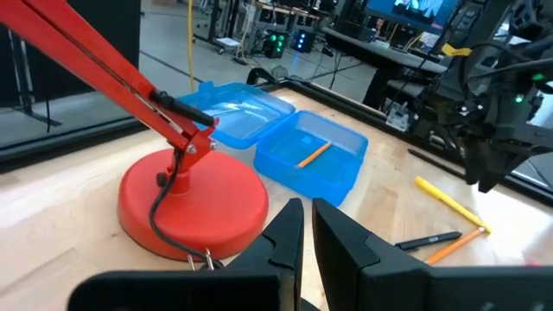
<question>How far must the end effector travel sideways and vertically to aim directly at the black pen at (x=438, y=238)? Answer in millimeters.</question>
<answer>197 mm right / 165 mm down</answer>
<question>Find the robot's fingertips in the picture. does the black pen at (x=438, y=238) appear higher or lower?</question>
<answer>lower</answer>
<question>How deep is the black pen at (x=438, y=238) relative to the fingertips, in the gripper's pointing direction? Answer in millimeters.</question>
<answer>approximately 208 mm</answer>
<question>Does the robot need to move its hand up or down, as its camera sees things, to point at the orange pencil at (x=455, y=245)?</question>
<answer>down</answer>
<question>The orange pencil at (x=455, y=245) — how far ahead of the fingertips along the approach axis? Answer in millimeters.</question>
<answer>approximately 207 mm</answer>
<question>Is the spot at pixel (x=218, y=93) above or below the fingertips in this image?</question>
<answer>above</answer>
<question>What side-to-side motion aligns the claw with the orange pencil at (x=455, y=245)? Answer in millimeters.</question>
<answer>222 mm right</answer>
